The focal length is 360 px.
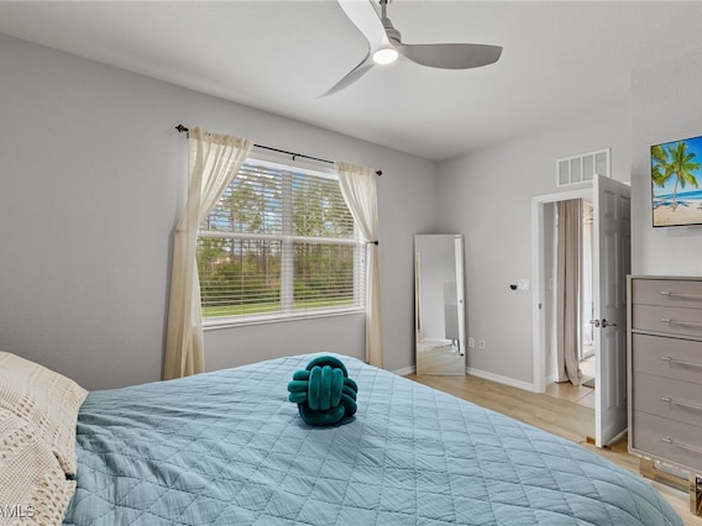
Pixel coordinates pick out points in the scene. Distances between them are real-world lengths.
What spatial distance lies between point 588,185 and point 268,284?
3093 mm

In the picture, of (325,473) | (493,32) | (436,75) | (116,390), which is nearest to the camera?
(325,473)

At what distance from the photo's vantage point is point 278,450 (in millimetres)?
1213

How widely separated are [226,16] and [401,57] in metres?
1.03

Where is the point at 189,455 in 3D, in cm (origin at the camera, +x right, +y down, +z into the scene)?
(-54, 64, 117)

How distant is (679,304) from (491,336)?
6.91ft

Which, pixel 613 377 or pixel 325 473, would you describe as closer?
pixel 325 473

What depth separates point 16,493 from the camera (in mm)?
800

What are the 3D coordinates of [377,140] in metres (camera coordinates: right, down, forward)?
(0.29, -1.35, 3.91)

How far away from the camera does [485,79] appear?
8.64 ft

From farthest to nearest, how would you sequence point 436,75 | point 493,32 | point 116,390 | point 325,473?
1. point 436,75
2. point 493,32
3. point 116,390
4. point 325,473

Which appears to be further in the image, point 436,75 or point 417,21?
point 436,75

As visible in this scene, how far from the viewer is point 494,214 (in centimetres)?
408

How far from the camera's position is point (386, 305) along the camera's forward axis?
4.05m

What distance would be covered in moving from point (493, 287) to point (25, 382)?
13.2 ft

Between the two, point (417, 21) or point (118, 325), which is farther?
point (118, 325)

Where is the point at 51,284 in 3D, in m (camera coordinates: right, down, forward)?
(-1.89, 0.14, 2.20)

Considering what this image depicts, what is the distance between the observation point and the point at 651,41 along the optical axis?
7.31 ft

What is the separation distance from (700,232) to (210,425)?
3.07m

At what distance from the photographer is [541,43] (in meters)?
2.22

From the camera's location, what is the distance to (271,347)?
3188mm

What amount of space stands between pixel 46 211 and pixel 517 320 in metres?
4.19

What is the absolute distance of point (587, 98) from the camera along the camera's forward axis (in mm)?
2966
